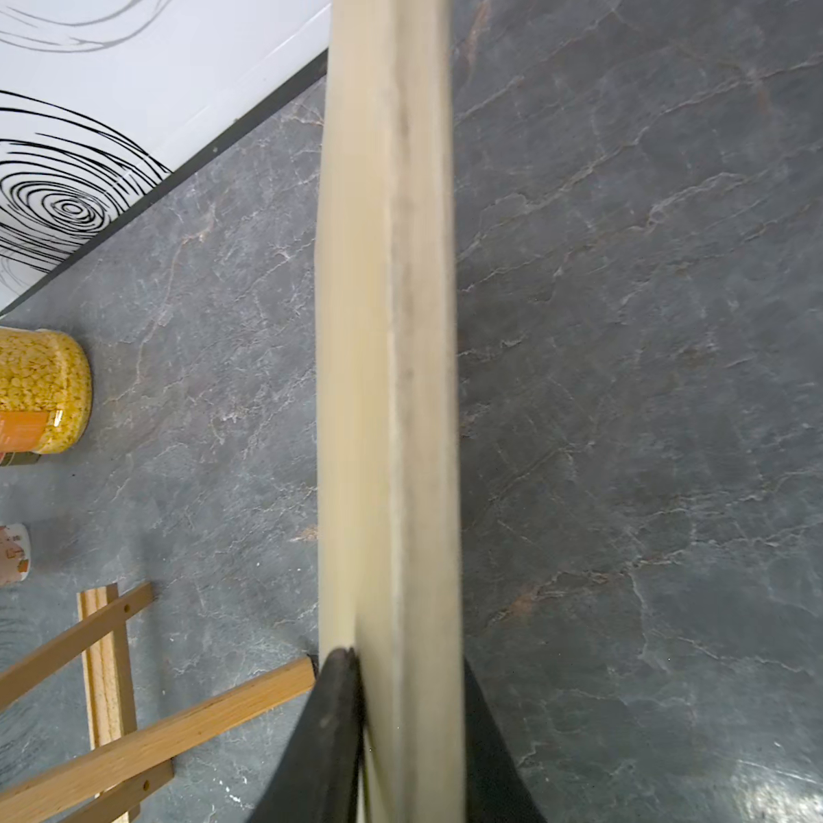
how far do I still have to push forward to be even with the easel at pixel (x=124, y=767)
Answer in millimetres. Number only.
96
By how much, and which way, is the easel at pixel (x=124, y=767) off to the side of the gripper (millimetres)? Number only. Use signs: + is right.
-167
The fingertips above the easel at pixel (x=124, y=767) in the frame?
yes
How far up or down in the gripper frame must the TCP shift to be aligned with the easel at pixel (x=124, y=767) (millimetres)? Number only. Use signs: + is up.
-219
